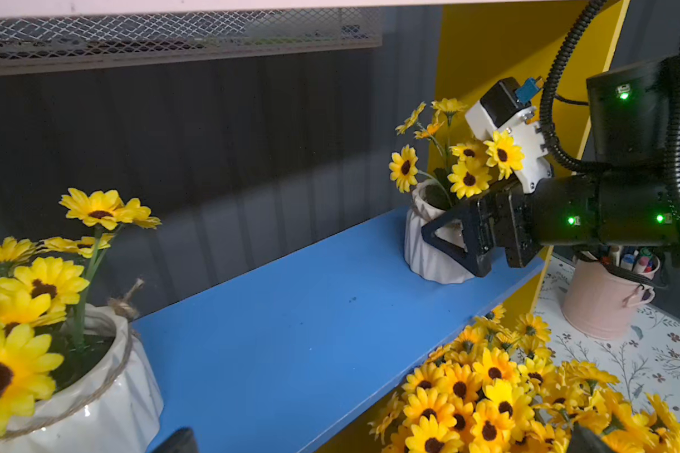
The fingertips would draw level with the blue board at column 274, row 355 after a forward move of 184 millimetres.
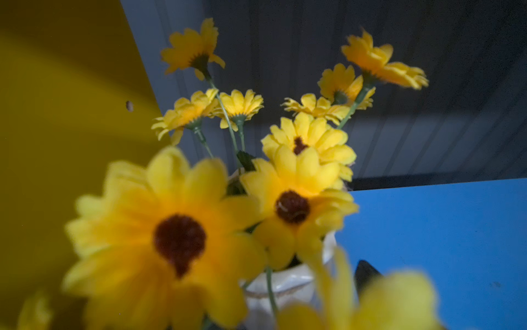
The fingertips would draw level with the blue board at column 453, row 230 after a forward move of 83 millimetres.
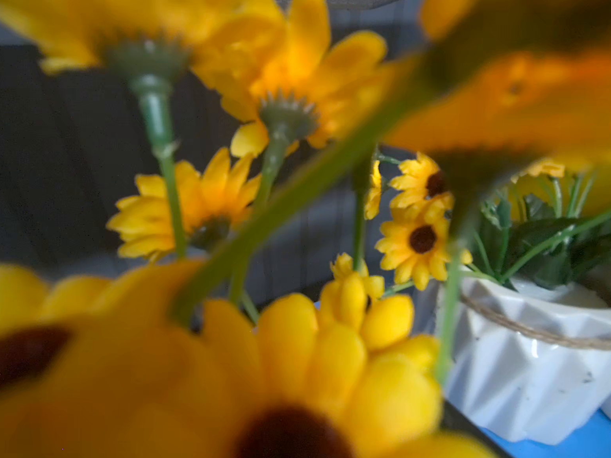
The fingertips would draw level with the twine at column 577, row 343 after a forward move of 12 millimetres.
